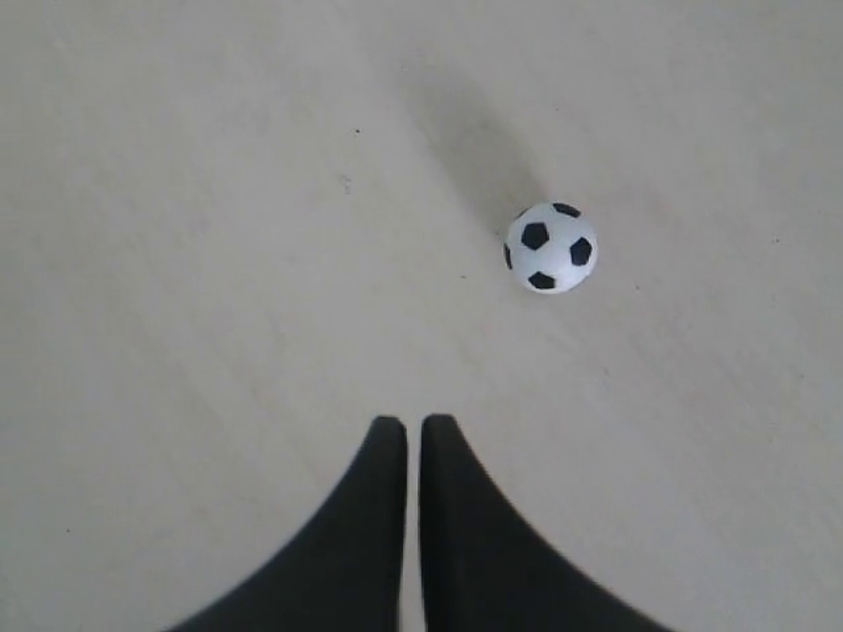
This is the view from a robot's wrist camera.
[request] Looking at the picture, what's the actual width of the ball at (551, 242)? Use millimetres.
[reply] My estimate is 34 mm.
